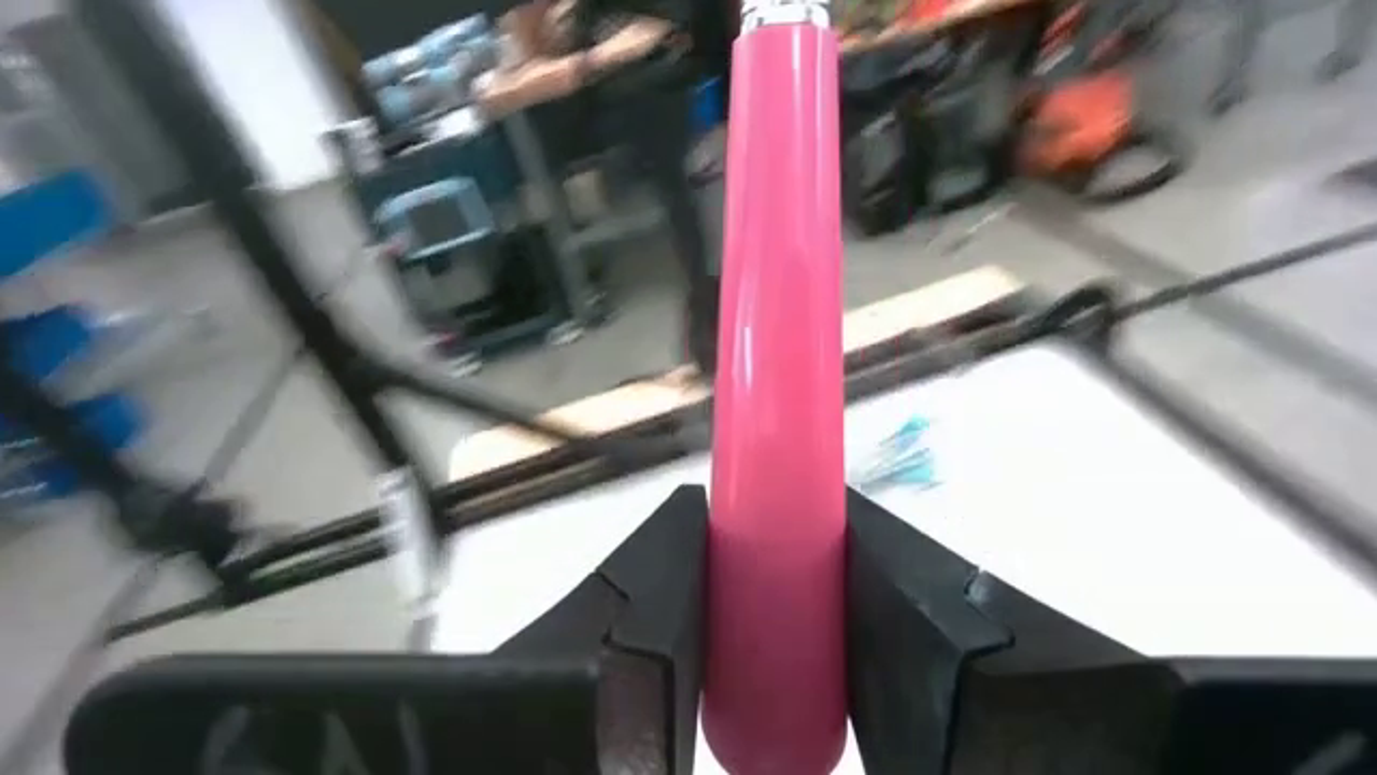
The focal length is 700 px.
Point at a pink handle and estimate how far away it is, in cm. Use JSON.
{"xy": [777, 670], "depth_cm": 8.3}
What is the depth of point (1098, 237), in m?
2.548
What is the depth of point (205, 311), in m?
4.352
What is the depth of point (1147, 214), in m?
2.593
